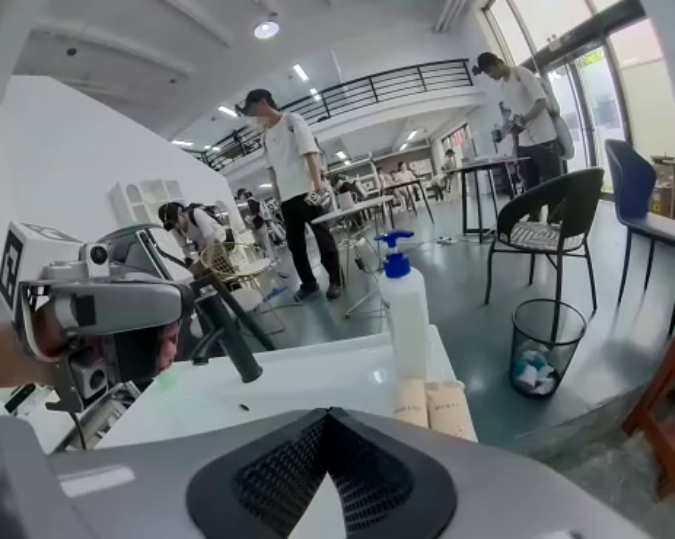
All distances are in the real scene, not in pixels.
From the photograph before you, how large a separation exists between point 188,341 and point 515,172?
5.620m

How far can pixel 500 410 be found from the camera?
540 millimetres

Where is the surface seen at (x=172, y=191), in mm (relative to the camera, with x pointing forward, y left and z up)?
(2676, 2321, 1187)

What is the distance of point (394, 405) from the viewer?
9.16 inches

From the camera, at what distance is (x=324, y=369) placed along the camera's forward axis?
34.8 centimetres

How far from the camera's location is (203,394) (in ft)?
1.190

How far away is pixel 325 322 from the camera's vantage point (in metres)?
1.469

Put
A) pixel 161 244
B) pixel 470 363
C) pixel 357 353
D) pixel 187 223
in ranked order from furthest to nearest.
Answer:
pixel 187 223 → pixel 161 244 → pixel 470 363 → pixel 357 353

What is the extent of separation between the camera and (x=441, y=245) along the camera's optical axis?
2140 mm

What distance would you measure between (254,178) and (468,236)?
5.407 m

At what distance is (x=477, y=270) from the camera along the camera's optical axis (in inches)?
57.70

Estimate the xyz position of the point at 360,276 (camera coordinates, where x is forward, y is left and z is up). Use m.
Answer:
(2.035, -0.216, -0.058)

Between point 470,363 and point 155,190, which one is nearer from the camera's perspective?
point 470,363

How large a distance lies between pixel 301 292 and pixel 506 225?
1.649m

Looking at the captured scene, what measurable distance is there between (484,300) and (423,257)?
919mm

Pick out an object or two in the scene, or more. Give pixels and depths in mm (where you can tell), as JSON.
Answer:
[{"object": "mesh bin", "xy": [538, 347]}, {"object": "bottle", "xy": [407, 321], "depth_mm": 240}]

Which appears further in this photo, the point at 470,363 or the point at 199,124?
the point at 199,124

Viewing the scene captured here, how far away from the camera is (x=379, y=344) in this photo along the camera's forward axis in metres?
0.358
